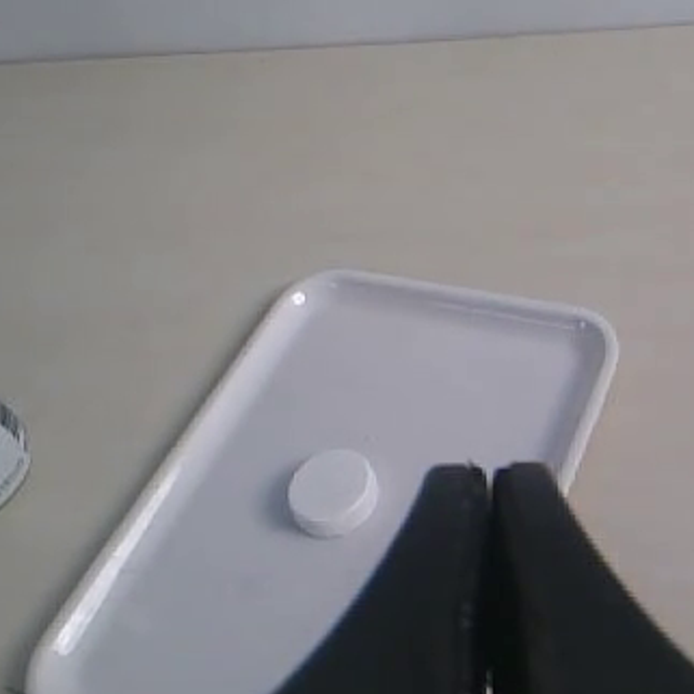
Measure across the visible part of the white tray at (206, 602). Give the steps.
Real size ~ 28.5 cm
Edge pixels: (28, 679), (544, 303)
Size in pixels = sqrt((544 - 28)**2 + (679 - 303)**2) = 638 px
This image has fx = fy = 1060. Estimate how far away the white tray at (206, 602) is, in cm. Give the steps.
Distance = focal length * real size / size in pixels = 1060 * 28.5 / 638 = 47.4 cm
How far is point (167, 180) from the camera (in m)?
0.711
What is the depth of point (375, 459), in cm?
50.7
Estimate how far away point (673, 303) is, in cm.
54.3
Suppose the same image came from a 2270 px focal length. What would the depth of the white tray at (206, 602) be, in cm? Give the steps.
Distance = focal length * real size / size in pixels = 2270 * 28.5 / 638 = 101.4 cm
